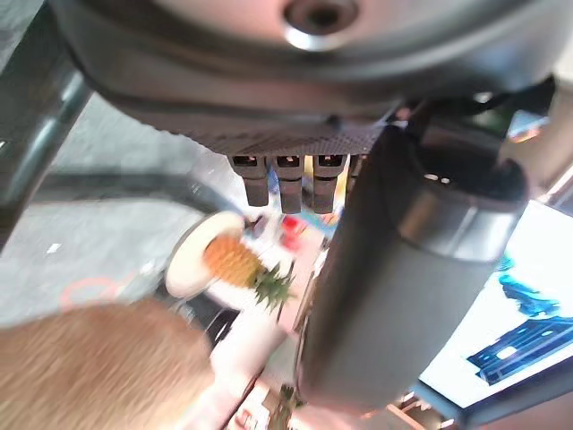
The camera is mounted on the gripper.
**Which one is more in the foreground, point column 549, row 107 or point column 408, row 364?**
point column 549, row 107

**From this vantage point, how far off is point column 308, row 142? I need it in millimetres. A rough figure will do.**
76 mm

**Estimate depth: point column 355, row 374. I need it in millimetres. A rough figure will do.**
80 mm

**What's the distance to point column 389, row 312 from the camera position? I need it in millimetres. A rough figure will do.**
67 mm

